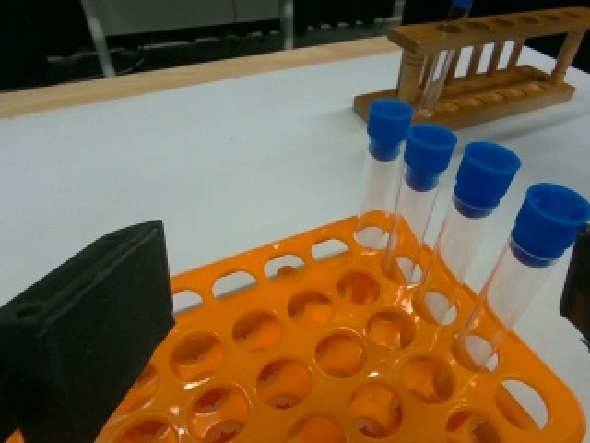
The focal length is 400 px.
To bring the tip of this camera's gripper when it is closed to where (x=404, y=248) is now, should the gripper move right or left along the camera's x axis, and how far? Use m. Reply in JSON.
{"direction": "right", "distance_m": 0.025}

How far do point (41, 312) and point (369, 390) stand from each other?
0.362 ft

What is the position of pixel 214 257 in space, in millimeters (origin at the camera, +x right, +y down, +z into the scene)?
(-47, 21, 242)

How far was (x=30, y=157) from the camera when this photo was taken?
1.021 feet

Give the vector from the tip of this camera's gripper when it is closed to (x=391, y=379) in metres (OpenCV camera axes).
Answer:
(0.014, 0.047, 0.023)

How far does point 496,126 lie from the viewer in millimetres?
364

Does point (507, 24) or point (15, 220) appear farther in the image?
point (507, 24)

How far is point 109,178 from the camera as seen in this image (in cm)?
29.5

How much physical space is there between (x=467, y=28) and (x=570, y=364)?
252 millimetres

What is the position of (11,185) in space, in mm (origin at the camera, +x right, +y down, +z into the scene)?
(-191, -24, 287)

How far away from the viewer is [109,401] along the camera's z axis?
0.069 m

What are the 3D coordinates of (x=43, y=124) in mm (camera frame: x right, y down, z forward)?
(-206, -80, 346)

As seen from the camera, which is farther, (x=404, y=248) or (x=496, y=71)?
(x=496, y=71)

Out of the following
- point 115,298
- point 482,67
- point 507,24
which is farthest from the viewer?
point 482,67

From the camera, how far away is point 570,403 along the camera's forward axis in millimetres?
127

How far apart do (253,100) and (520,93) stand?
27.1 centimetres

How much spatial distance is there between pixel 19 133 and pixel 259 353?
30.3cm

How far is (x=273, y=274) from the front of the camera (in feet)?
0.765

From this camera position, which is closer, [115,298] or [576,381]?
[115,298]

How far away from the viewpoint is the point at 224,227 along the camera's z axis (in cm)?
26.0

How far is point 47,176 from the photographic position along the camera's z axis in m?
0.296

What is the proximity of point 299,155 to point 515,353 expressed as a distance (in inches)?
8.66

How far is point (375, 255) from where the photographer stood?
0.178 meters

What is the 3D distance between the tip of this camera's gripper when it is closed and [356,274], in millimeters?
62

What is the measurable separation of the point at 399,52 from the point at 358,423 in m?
0.476

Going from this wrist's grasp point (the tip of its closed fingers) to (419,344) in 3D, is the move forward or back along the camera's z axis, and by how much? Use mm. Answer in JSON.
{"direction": "forward", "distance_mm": 33}

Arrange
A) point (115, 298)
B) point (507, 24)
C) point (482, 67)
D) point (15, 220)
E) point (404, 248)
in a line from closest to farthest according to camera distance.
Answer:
1. point (115, 298)
2. point (404, 248)
3. point (15, 220)
4. point (507, 24)
5. point (482, 67)
